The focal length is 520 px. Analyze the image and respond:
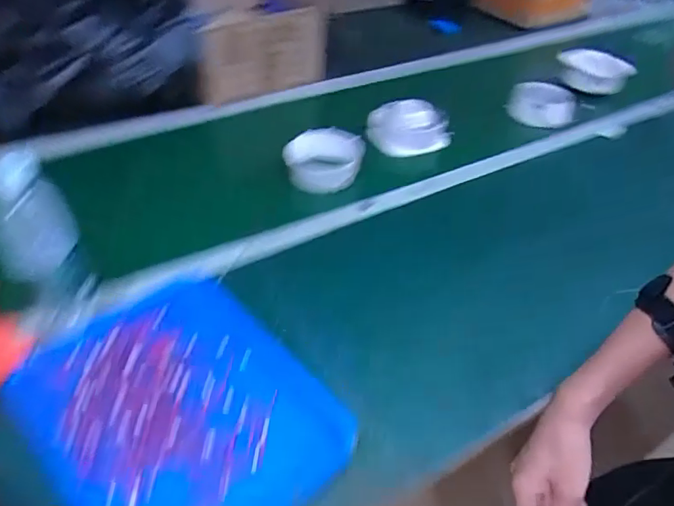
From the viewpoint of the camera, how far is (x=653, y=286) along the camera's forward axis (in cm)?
44.6

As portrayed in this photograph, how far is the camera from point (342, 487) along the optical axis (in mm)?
535

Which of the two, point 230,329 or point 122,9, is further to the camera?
point 122,9

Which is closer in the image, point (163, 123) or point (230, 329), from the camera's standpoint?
point (230, 329)

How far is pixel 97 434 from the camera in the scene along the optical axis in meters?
0.548

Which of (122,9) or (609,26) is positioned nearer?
(122,9)

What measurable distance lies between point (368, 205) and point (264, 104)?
1.296 ft

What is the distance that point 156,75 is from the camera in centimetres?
97.2

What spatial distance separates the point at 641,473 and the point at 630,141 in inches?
30.07

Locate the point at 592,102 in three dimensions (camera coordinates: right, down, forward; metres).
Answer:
(0.578, -0.341, 1.167)

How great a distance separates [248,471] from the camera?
0.534m

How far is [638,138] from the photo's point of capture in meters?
1.094

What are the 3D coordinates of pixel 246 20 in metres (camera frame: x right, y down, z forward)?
(-0.177, -0.452, 1.004)

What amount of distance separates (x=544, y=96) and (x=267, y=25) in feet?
1.996

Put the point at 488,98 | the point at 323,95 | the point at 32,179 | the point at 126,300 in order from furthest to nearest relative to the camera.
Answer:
the point at 488,98
the point at 323,95
the point at 126,300
the point at 32,179

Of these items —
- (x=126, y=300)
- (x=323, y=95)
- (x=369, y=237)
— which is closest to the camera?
(x=126, y=300)

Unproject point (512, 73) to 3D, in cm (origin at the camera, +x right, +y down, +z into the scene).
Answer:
(49.3, -50.4, 144.6)

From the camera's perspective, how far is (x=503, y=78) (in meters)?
1.439

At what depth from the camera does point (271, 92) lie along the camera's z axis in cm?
112.9

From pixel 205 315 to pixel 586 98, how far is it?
98.9 centimetres

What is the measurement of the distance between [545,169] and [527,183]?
65 millimetres

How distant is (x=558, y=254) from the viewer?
33.67 inches

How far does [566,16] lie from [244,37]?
0.995m
